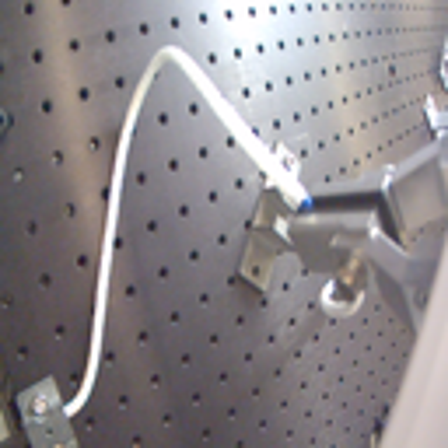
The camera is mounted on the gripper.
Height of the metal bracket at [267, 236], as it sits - 2.8 centimetres
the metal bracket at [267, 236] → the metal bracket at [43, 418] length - 18.2 centimetres
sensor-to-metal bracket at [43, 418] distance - 18.5 centimetres
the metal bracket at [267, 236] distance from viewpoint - 27.7 centimetres
